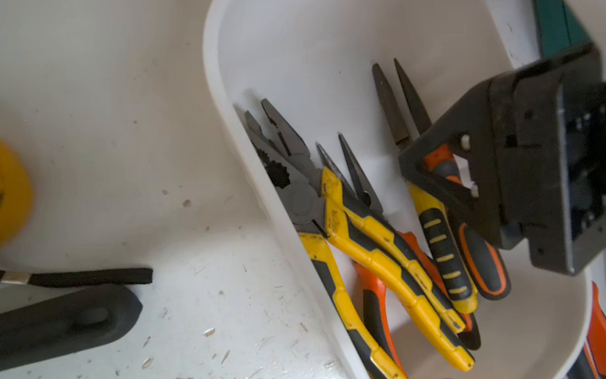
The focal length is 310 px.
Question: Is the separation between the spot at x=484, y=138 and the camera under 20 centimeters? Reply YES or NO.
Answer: YES

